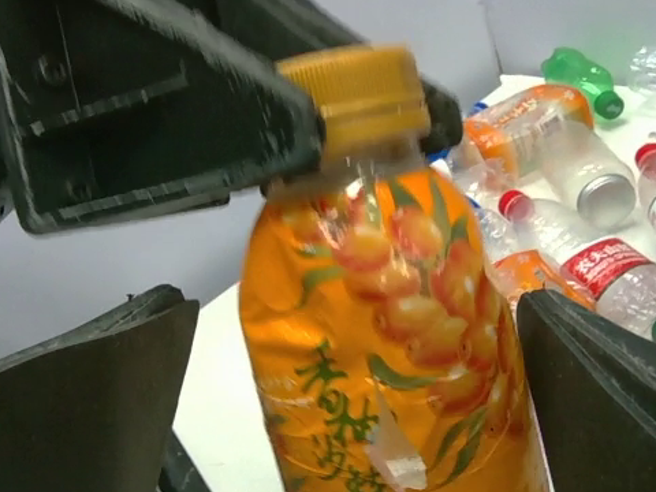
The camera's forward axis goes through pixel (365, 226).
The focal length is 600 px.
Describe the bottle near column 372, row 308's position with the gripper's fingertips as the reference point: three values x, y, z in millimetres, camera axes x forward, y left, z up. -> [-40, -4, 3]
